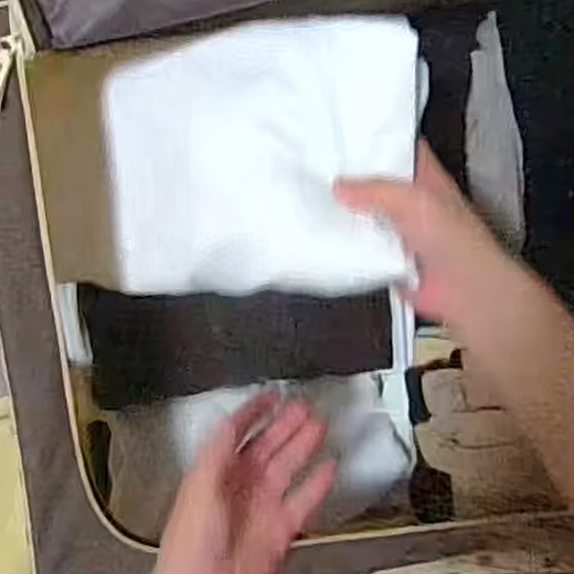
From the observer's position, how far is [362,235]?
42.5cm

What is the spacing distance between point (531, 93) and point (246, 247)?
8.88 inches

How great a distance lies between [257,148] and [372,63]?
8.2 centimetres

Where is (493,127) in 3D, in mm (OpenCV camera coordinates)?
(154, -123, 578)

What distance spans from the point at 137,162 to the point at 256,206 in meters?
0.107

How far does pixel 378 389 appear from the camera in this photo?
0.613m

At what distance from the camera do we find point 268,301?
24.62 inches

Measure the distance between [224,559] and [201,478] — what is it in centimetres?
4.7

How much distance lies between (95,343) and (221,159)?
0.234 metres

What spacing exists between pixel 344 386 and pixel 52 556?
10.74 inches

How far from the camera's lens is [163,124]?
1.560 ft

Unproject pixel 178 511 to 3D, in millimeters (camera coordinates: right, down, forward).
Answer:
(-65, 130, 420)

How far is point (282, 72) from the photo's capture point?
0.424 metres

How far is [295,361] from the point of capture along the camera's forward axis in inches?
24.63

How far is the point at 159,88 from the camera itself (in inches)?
18.44

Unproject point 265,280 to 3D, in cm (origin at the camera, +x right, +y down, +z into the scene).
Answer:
(-1.6, -0.4, 45.4)

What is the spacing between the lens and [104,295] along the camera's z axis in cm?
60.7

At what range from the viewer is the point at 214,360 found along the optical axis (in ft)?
2.059
